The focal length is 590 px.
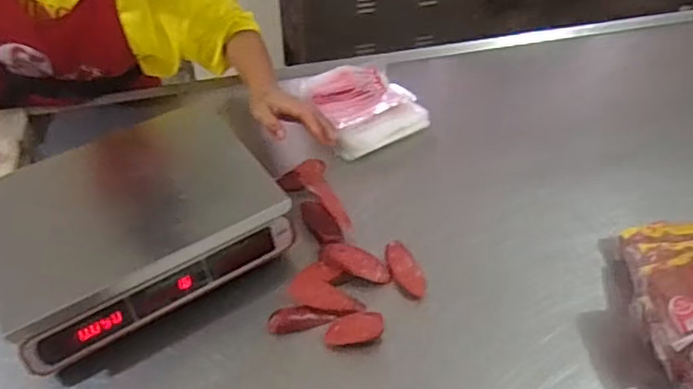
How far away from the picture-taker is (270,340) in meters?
0.71

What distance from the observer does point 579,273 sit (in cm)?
79.0

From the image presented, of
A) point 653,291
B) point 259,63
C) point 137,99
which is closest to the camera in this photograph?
point 653,291

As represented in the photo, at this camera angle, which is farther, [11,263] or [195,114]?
[195,114]

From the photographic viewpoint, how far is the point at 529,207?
2.919ft

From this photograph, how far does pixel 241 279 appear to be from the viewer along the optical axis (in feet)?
2.59

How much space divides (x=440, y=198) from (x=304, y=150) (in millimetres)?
262

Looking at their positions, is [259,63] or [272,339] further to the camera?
[259,63]

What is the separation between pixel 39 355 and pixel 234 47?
57.8 cm

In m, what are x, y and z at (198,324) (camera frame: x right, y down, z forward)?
(-0.189, 0.166, 0.737)

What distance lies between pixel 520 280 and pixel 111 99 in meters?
0.80

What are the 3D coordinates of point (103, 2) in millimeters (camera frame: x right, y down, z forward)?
(-387, -305, 913)

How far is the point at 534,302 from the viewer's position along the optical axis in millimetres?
757

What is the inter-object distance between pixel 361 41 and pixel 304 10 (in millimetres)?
209

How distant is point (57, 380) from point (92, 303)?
0.10m

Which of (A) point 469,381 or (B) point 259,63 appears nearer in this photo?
(A) point 469,381

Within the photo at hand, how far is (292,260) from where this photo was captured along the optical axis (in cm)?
81.9

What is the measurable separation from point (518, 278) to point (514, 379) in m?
0.15

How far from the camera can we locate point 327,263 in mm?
772

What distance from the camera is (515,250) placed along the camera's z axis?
82.2 centimetres

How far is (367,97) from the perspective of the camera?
97.7cm

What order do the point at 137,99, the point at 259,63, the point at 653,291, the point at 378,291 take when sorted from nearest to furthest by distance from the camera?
the point at 653,291 → the point at 378,291 → the point at 259,63 → the point at 137,99

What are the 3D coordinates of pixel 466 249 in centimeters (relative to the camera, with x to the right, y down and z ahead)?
(16.5, 7.6, 82.0)
